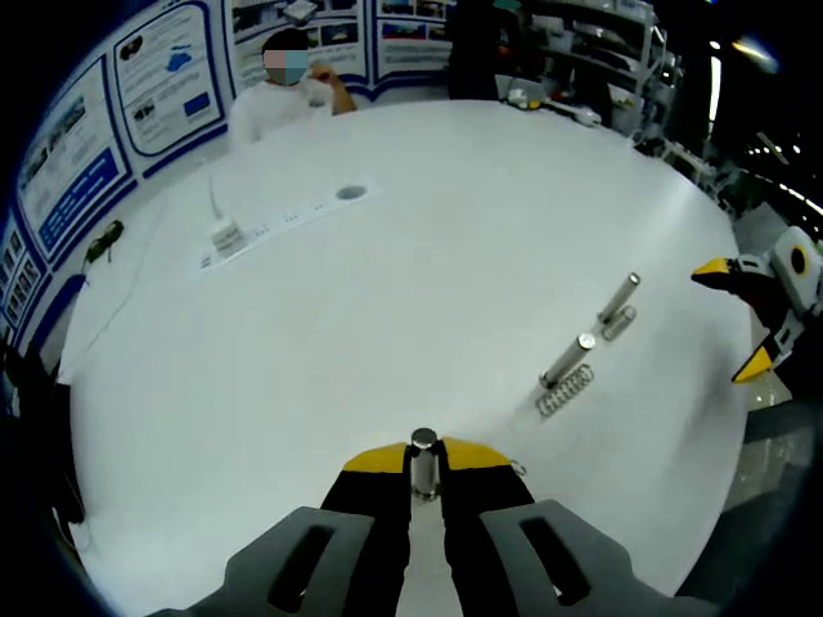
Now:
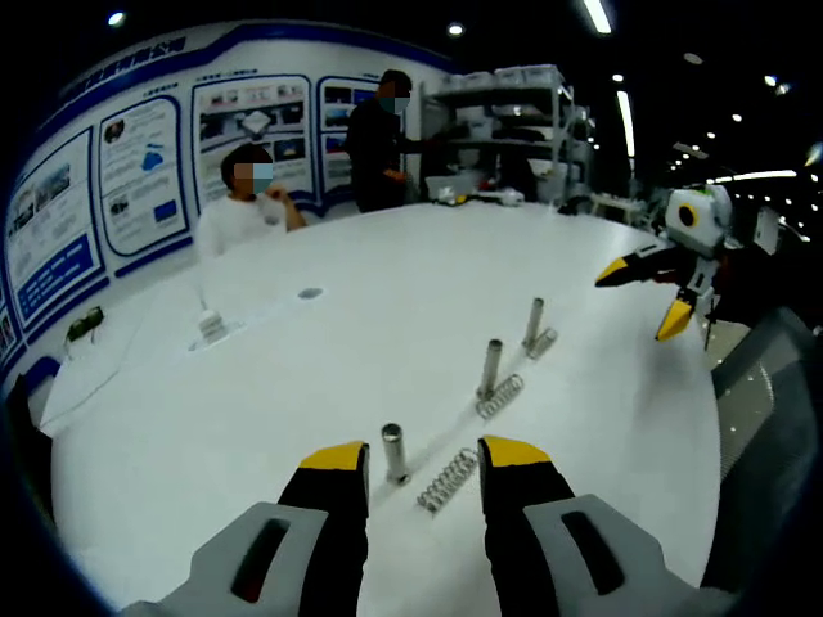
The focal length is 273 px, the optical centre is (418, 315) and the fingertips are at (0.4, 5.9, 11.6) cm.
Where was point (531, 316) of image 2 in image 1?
[619, 293]
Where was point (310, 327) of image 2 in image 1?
[347, 237]
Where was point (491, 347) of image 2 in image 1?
[581, 344]
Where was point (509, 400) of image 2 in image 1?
[574, 395]
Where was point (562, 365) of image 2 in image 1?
[632, 354]
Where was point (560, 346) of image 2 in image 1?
[634, 329]
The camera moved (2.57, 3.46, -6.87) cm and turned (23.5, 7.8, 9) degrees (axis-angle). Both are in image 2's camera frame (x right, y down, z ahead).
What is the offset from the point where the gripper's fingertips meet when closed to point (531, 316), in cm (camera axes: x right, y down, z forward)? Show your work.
In image 1: (619, 293)
Lens distortion: too large to triangulate
Depth ~ 27.3 cm
Right of the camera ~ 12.0 cm
Down from the camera ~ 0.1 cm
Offset = (right, down, depth) - fingertips = (12.0, 0.1, 27.3) - (0.4, 5.9, 11.6) = (11.6, -5.8, 15.7) cm
Would the fingertips close on that exact spot? no
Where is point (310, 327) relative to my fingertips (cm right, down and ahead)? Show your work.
In image 1: (347, 237)
Lens distortion: small
Without the rotation = (347, 237) rotated by (-23.5, -7.8, -9) degrees = (305, 365)
Parallax in y = 365 - 327 = 38 px
Pixels from centre = 365 - 315 = 50 px
Depth = (focal length * move down - pixels from centre * move ahead) / parallax = (273 * 3.46 - 50 * (-6.87)) / 38 = (944.58 - (-343.5)) / 38 = 1288.08 / 38 = 33.9 cm
Right of the camera ~ -14.2 cm
Down from the camera ~ 1.5 cm
Offset = (right, down, depth) - fingertips = (-14.2, 1.5, 33.9) - (0.4, 5.9, 11.6) = (-14.6, -4.4, 22.3) cm
Would the fingertips close on that exact spot? no
